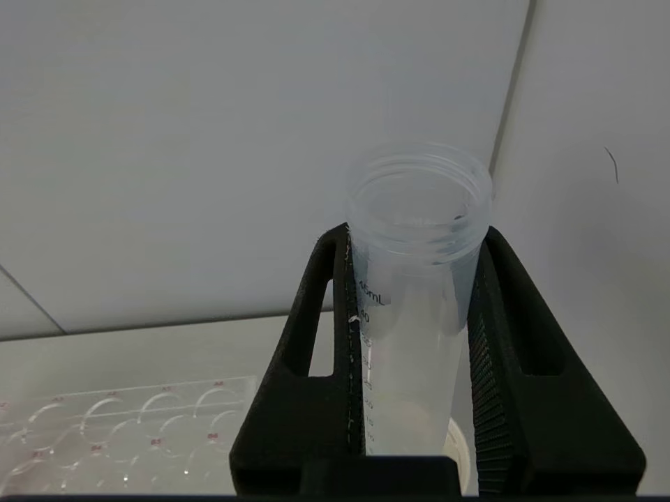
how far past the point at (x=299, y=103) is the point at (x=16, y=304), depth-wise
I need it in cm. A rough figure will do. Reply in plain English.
13cm behind.
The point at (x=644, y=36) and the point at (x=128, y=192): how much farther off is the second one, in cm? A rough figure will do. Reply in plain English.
Roughly 16cm farther from the camera.
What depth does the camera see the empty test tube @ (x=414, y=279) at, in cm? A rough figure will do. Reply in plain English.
I'd say 14cm.
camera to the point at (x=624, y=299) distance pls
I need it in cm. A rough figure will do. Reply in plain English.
I'd say 20cm.
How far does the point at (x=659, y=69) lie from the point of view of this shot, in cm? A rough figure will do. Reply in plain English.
It's about 17cm away.
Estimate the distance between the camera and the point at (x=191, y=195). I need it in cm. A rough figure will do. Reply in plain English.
Maybe 35cm.
